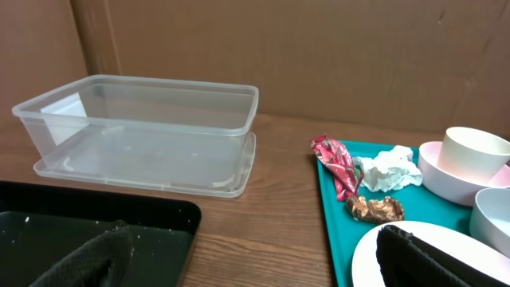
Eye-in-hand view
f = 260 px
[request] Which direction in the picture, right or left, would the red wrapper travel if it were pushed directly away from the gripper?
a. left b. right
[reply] b
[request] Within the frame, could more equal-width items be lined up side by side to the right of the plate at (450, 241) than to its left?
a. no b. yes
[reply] a
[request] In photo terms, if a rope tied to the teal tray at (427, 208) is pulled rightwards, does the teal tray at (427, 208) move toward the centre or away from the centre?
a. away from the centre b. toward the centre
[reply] a
